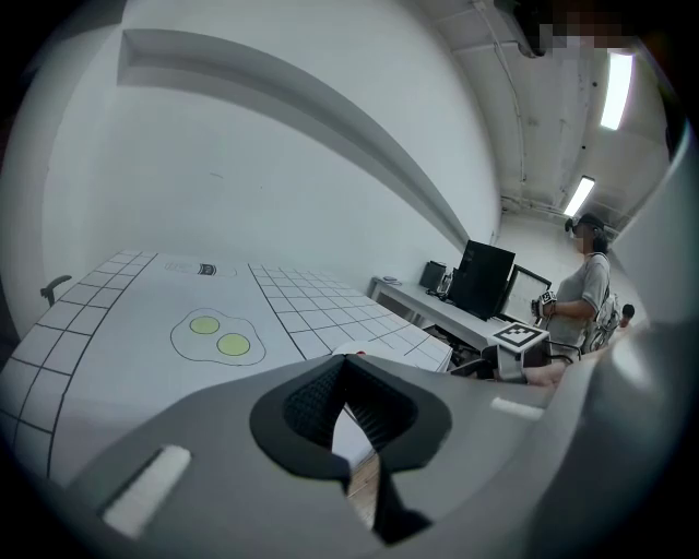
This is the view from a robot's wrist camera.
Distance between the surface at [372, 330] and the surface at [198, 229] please Just about 63.2 cm.
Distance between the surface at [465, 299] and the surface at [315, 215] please Just about 106.0 cm.
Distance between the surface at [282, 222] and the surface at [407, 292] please Just about 83.2 cm.
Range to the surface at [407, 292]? The surface at [407, 292] sits about 102.8 cm away.
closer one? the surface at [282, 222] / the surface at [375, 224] The surface at [282, 222] is the nearer one.
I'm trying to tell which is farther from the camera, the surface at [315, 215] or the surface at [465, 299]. The surface at [465, 299] is the farther one.
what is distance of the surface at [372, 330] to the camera Maybe 37.6 cm.
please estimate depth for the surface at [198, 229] Approximately 42.9 cm.
